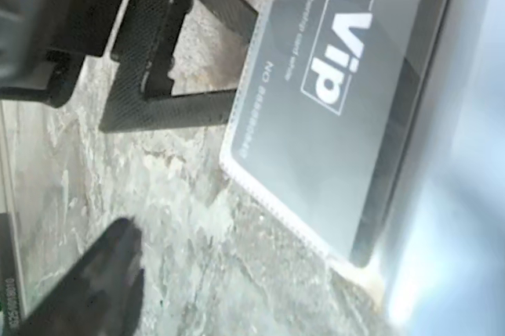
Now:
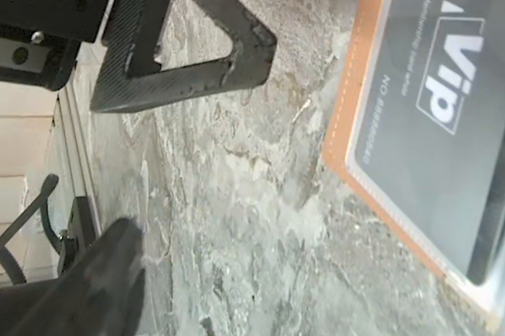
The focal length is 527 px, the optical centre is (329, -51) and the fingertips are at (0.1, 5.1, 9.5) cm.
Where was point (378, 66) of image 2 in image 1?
[261, 52]
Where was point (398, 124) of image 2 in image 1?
[281, 110]
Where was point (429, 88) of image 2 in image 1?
[315, 70]
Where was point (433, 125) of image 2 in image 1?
[318, 108]
